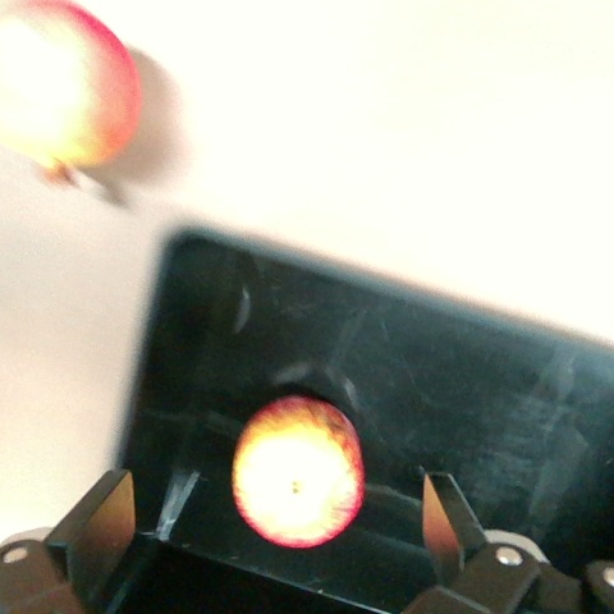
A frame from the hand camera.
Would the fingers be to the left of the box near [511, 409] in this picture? yes
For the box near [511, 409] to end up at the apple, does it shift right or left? left
